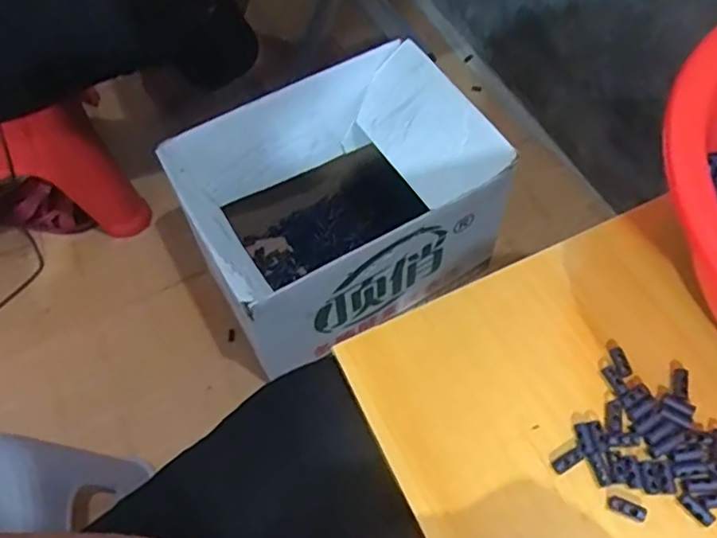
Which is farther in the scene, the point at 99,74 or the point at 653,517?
the point at 99,74

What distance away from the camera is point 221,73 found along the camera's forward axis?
3.905 feet

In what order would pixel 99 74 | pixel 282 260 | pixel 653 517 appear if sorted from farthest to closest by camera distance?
pixel 282 260, pixel 99 74, pixel 653 517

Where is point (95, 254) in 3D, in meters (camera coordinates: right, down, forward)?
(-0.463, -0.026, 1.079)

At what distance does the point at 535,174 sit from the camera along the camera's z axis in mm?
1053

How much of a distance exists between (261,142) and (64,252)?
0.462m

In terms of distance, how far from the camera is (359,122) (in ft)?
2.917

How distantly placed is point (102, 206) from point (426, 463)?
866 millimetres

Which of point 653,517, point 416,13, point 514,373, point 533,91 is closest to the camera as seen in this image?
point 653,517

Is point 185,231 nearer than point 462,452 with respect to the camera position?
No

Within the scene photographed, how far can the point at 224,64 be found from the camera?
117.2 centimetres

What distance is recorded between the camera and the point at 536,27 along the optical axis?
1038 millimetres

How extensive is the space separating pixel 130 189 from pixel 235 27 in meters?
0.334

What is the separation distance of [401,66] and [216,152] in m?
0.285

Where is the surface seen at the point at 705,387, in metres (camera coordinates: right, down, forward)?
(0.210, 0.072, 0.370)

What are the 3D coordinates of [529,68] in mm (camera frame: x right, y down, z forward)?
(310, -363, 1111)

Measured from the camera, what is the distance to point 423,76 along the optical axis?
845 millimetres

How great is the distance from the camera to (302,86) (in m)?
0.855

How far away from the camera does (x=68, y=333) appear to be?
1.004m

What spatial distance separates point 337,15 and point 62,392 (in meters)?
0.768

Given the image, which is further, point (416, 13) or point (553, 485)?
point (416, 13)

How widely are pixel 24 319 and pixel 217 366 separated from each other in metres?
0.350

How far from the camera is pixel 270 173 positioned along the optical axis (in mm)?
923
